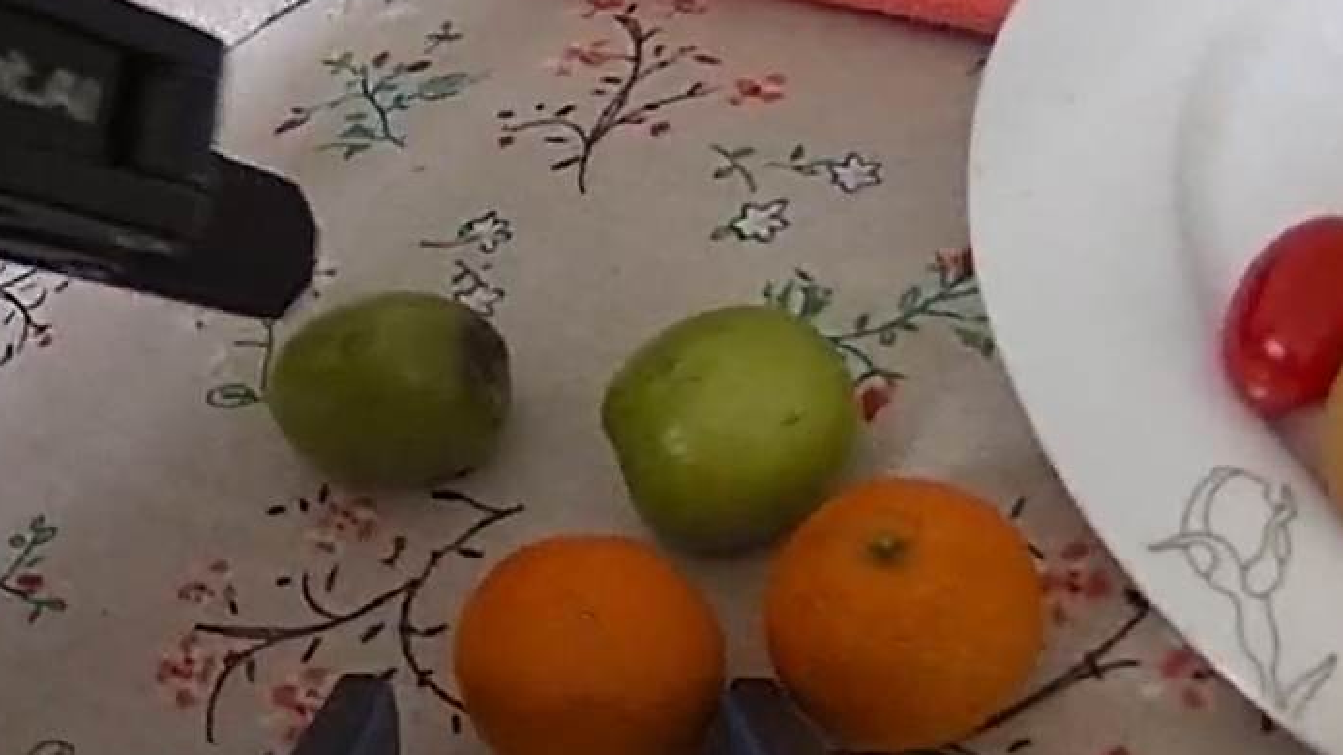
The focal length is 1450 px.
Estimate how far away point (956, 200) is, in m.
0.22
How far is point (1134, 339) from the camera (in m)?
0.18
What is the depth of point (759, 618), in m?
0.18
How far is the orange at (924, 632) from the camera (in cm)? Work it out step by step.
Actual size: about 3.1 cm
Opposite edges: (808, 516), (1001, 709)
Apparent size = sqrt((1001 - 808)^2 + (709 - 516)^2) = 273 px
Distance from the camera = focal length * actual size / apparent size = 1450 * 3.1 / 273 = 16.5 cm
